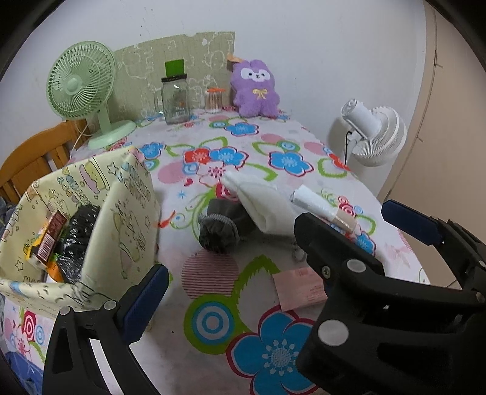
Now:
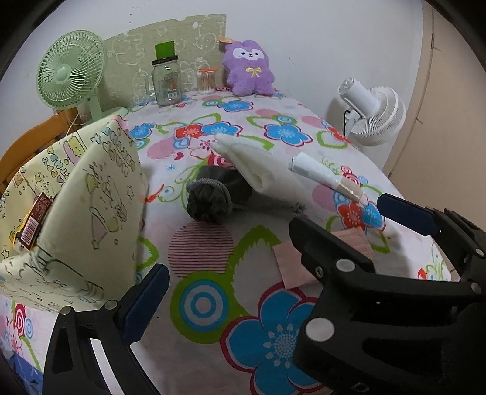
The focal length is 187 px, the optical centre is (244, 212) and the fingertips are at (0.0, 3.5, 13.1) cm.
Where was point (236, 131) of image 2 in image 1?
[242, 158]
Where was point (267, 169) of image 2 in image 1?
[271, 210]
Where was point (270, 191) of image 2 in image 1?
[273, 231]
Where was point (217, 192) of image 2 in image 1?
[227, 228]
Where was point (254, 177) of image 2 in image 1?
[260, 217]
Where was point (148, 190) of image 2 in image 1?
[161, 215]
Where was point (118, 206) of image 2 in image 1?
[139, 237]
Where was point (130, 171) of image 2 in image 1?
[146, 202]
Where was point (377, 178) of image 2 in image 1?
[372, 208]
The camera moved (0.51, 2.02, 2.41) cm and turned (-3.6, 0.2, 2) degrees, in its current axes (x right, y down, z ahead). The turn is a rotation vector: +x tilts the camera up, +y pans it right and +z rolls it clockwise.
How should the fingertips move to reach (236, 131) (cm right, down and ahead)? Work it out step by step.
In image 1: (242, 158)
Lens distortion: too large to triangulate
Depth by eye ≈ 29.1 cm
Right of the camera ≈ -1.3 cm
Down from the camera ≈ -13.5 cm
From the fingertips = (right, down, depth) - fingertips = (-1.3, -13.5, 29.1) - (0.0, 3.5, 13.1) = (-1.3, -17.0, 16.0) cm
If I closed now, would that point be between the fingertips? no
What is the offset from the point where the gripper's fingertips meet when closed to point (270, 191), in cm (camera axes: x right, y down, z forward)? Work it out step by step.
In image 1: (273, 231)
Lens distortion: small
Corrected for the turn = (273, 231) rotated by (3.6, -0.2, -2) degrees = (273, 218)
Disparity in y = 218 - 191 = 27 px
Pixels from centre = 218 - 212 = 6 px
Depth = (focal length × move down - pixels from centre × move ahead) / disparity = (187 × 2.02 - 6 × 2.41) / 27 = (377.74 - 14.46) / 27 = 363.28 / 27 = 13.5 cm
Right of the camera = (x - centre x) × depth / focal length = (270 - 244) × 13.5 / 187 = 1.9 cm
Down from the camera = (y - centre y) × depth / focal length = (191 - 212) × 13.5 / 187 = -1.5 cm
From the fingertips = (right, down, depth) - fingertips = (1.9, -1.5, 13.5) - (0.0, 3.5, 13.1) = (1.9, -5.0, 0.4) cm
If I closed now, would that point be between the fingertips? no
